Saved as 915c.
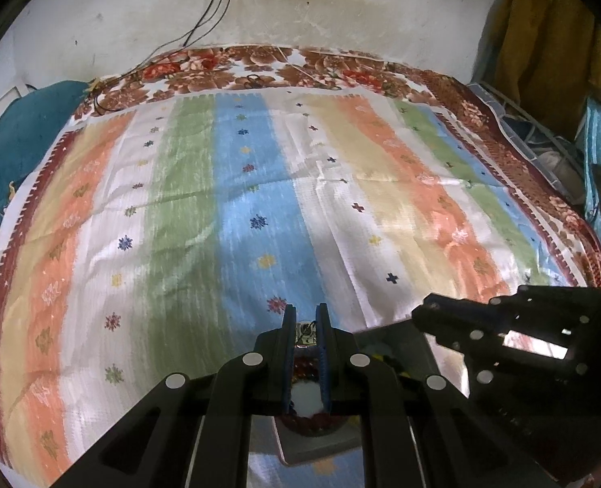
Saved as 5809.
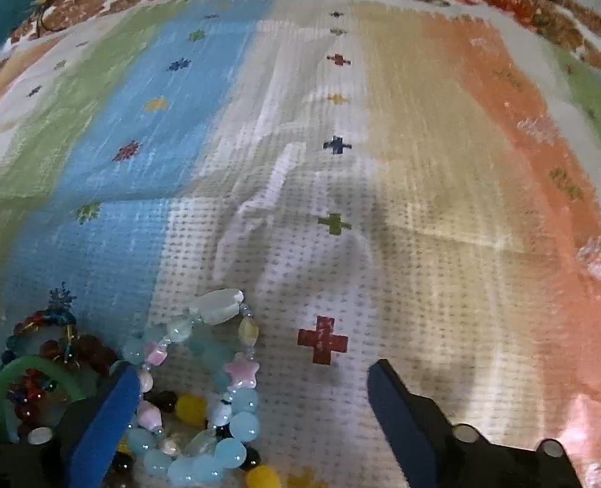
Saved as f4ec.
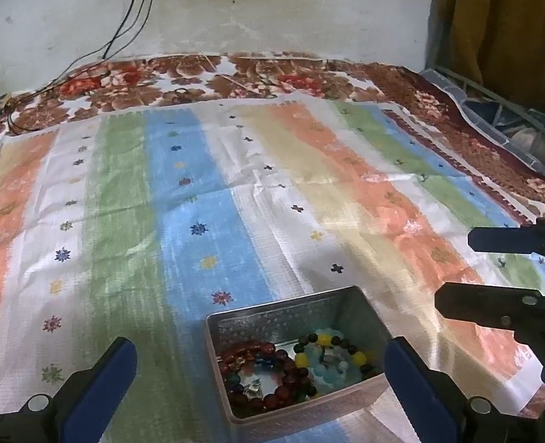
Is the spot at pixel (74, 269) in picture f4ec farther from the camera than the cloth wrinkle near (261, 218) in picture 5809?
yes
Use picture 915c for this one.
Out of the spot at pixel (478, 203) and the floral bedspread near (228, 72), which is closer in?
the spot at pixel (478, 203)
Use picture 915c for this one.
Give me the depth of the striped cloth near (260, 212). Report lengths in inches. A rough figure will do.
13 inches
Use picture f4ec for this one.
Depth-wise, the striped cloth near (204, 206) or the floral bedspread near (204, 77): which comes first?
the striped cloth
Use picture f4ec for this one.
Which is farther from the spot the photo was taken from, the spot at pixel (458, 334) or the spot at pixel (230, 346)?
the spot at pixel (458, 334)
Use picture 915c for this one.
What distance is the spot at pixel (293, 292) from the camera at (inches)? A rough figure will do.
11 inches
